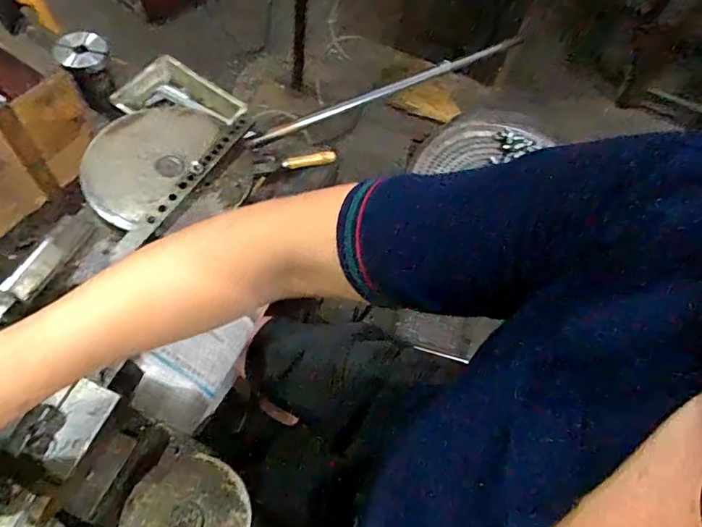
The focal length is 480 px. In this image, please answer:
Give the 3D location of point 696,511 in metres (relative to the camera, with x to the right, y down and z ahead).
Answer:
(0.123, 0.088, 0.171)

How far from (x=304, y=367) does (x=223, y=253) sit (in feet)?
1.198

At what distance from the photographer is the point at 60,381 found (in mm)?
292

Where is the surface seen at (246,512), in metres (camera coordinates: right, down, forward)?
(-0.086, 0.205, 0.395)

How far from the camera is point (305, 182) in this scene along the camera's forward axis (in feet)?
2.501

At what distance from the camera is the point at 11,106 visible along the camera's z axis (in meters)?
0.553

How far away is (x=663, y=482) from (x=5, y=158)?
0.696 meters

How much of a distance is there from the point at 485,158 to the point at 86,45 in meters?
0.685

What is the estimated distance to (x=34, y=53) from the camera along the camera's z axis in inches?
34.56

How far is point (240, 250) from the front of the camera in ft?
0.946

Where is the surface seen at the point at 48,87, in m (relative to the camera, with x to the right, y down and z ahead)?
(-0.368, -0.213, 0.583)

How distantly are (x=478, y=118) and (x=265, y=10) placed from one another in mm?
1100

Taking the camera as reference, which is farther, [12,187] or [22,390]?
[12,187]

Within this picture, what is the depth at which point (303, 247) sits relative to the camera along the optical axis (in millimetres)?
288

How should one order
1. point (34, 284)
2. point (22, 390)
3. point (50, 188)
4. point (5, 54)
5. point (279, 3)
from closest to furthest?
1. point (22, 390)
2. point (34, 284)
3. point (50, 188)
4. point (5, 54)
5. point (279, 3)

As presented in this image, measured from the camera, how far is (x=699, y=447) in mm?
178

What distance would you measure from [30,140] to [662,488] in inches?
27.52

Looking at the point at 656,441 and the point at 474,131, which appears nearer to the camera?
the point at 656,441

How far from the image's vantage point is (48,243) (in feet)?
1.704

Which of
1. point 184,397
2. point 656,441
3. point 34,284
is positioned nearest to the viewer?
point 656,441

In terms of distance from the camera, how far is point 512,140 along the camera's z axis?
90.4cm

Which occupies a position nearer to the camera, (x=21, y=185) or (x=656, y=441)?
(x=656, y=441)

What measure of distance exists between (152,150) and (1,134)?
168 millimetres
